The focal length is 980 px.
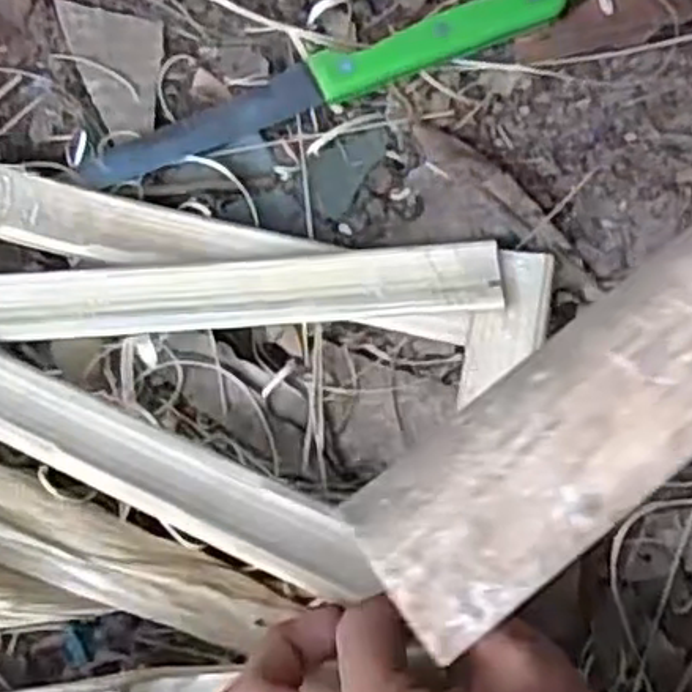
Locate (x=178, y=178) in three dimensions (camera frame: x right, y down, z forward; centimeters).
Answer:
(-7.1, -7.1, 41.0)

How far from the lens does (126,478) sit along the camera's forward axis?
13.54 inches

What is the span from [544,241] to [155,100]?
0.581 ft

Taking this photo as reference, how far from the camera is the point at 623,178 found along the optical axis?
0.411 metres

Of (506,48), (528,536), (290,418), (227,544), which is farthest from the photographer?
(506,48)

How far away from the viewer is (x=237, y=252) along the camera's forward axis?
0.392 meters

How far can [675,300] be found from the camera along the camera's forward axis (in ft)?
0.781

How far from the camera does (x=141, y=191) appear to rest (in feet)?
1.328

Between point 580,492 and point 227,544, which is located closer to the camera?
point 580,492

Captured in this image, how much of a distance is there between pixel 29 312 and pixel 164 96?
0.389ft

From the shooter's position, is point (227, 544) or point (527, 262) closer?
point (227, 544)

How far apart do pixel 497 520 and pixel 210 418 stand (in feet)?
0.590

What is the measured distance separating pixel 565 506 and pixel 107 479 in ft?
0.575

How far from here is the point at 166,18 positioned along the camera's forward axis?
430mm

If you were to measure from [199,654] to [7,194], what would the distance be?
0.194 meters

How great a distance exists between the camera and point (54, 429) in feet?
1.143

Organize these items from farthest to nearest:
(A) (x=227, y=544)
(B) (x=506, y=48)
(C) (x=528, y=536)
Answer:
(B) (x=506, y=48) > (A) (x=227, y=544) > (C) (x=528, y=536)

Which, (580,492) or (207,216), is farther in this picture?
(207,216)

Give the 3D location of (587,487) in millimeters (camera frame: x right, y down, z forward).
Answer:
(54, 32, 230)

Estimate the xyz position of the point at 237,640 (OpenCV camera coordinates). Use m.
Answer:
(-0.039, 0.104, 0.357)

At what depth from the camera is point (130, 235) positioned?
0.393 metres

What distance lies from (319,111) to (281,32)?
0.047 m

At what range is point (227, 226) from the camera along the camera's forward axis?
0.394 meters
